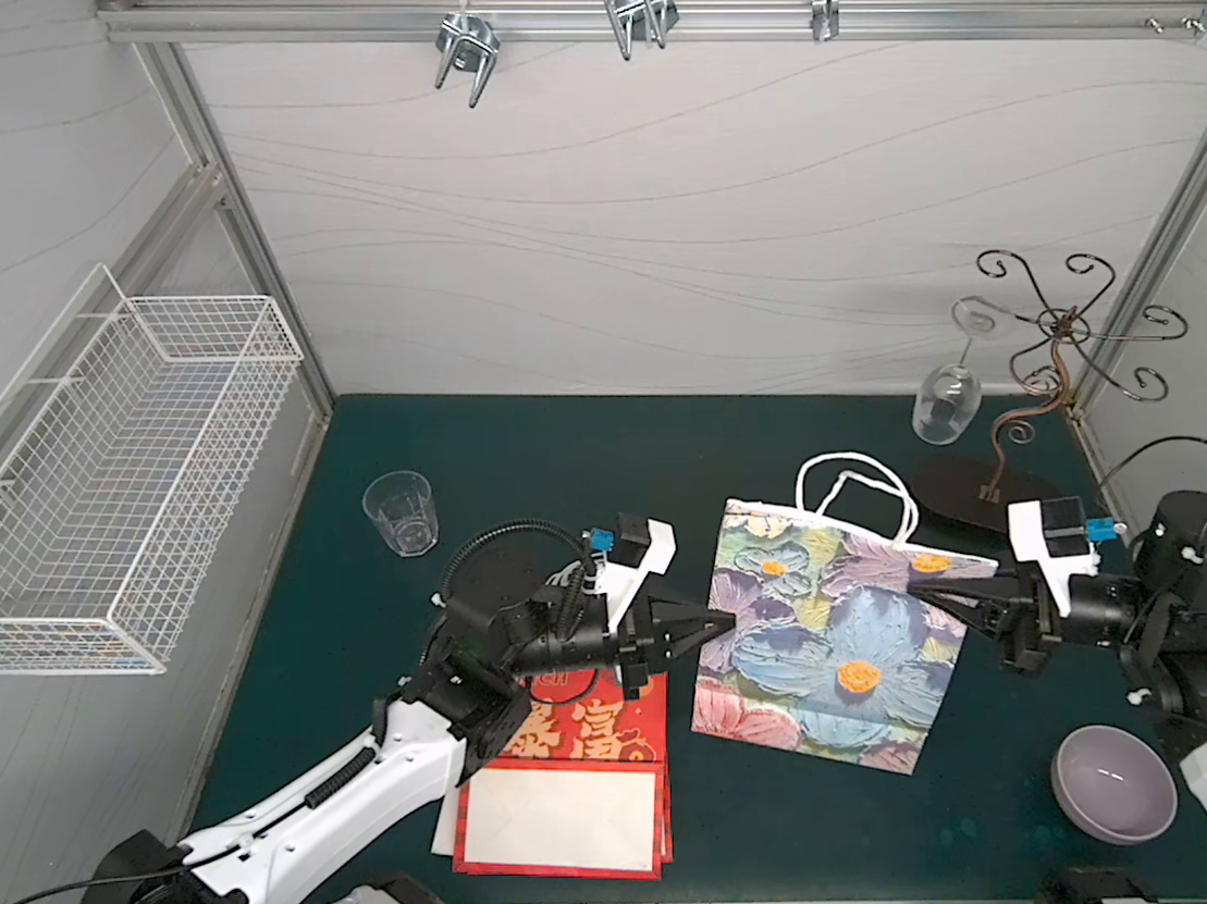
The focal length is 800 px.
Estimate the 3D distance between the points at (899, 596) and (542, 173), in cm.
68.3
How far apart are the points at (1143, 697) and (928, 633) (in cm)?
15.9
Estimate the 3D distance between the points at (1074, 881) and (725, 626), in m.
0.370
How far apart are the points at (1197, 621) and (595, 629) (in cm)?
43.0
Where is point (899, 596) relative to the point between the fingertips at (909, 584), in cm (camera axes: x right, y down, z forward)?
-0.3, 1.2, 1.7
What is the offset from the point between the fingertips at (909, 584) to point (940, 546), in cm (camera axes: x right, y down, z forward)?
1.3, -3.3, -3.4
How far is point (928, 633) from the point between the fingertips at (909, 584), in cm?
5.5
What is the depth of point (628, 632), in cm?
62.7
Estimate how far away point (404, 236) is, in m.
1.037
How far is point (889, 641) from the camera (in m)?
0.661
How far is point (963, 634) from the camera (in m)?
0.645
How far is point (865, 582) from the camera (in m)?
0.638
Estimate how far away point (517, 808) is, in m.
0.808
